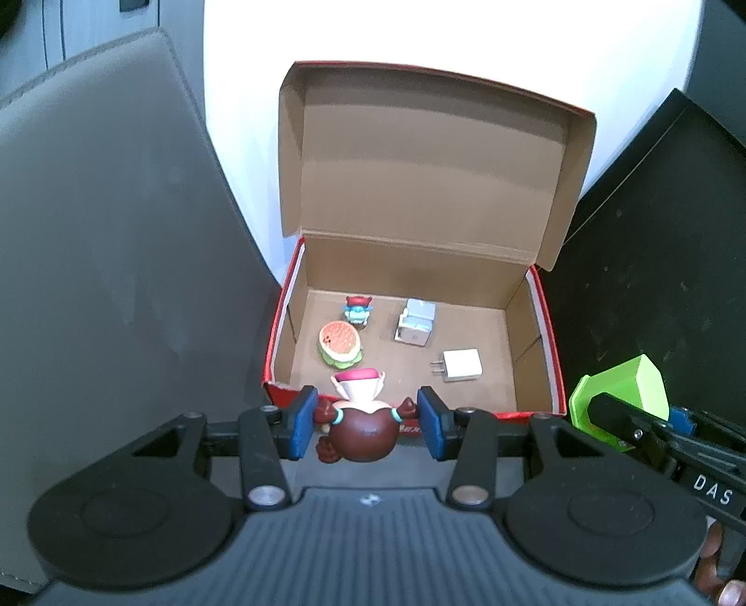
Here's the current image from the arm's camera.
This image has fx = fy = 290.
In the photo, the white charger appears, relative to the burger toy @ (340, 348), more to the right.
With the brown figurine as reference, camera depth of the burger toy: farther.
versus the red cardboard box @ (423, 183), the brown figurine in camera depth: closer
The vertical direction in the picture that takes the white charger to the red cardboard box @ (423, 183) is up.
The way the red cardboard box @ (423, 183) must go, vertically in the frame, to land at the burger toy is down.
